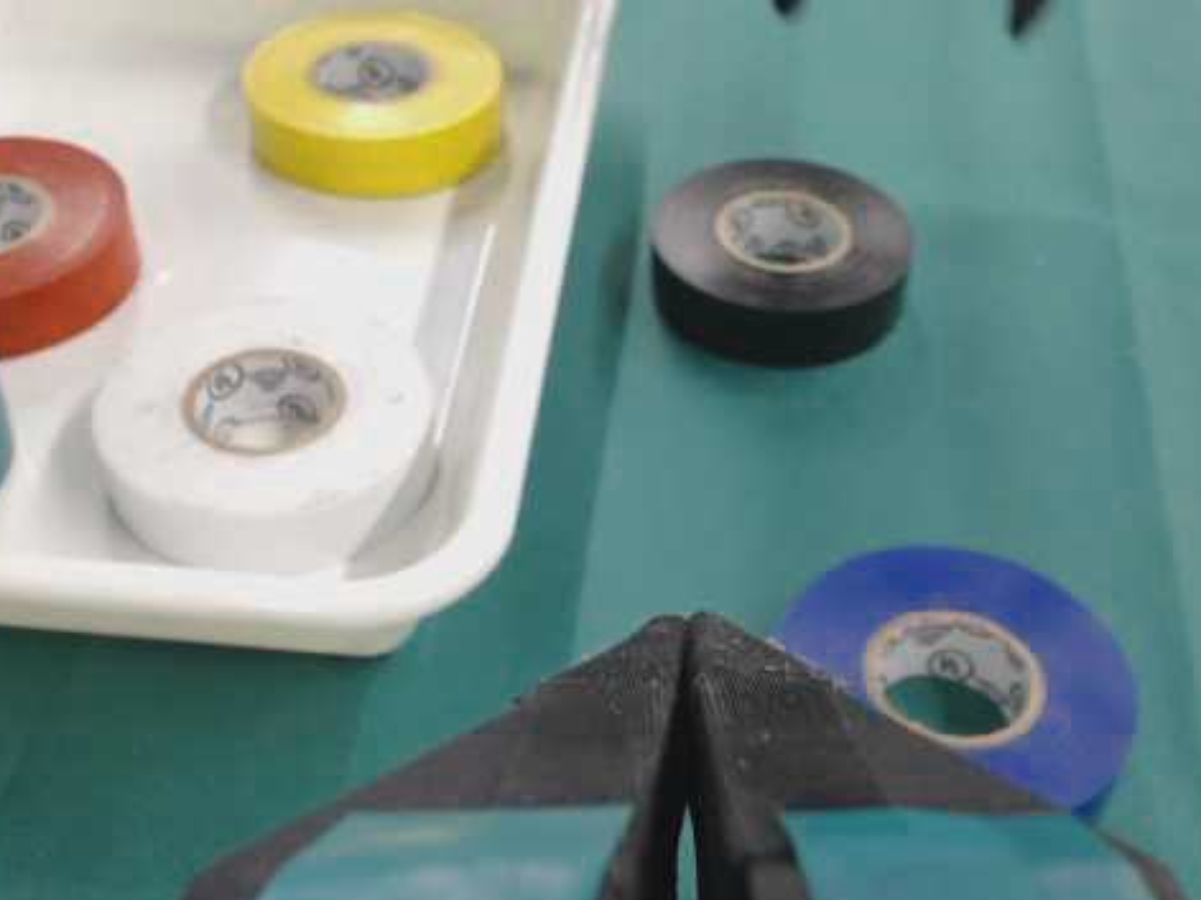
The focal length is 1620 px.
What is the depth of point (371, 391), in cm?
31.9
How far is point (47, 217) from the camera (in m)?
0.36
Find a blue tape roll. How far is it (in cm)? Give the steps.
Position in the image: (829, 625)
Opposite edges: (832, 569), (1133, 736)
Size in pixels = sqrt((1133 - 832)^2 + (736 - 569)^2) = 344 px
Actual size: about 6.4 cm
Distance = focal length * actual size / size in pixels = 1620 * 6.4 / 344 = 30.1 cm
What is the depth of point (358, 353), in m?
0.33
